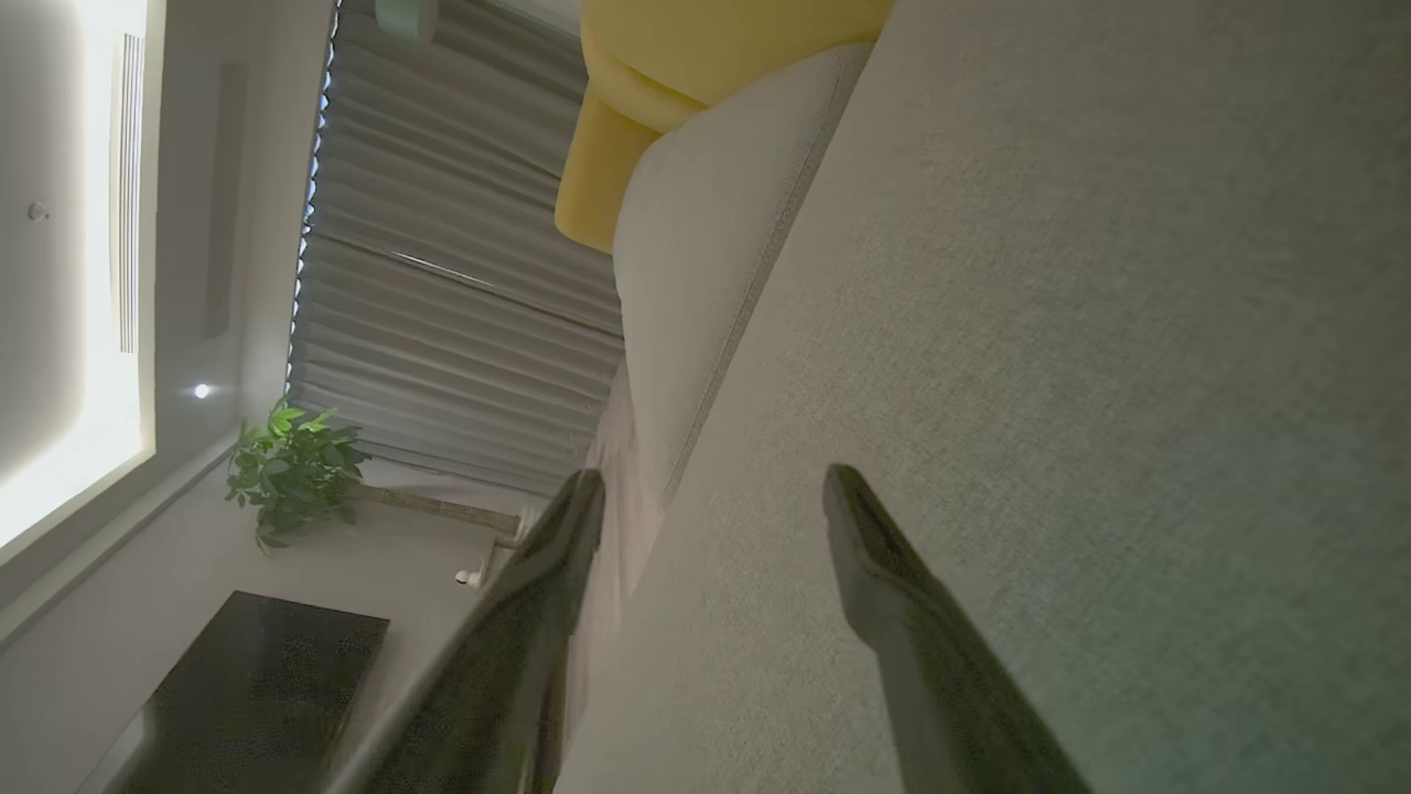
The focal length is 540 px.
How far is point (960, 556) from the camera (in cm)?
15.5
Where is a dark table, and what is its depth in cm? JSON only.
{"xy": [255, 696], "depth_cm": 215.3}
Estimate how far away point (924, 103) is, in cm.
24.3
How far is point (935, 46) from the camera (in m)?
0.250
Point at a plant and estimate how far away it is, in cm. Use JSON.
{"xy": [292, 469], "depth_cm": 293.1}
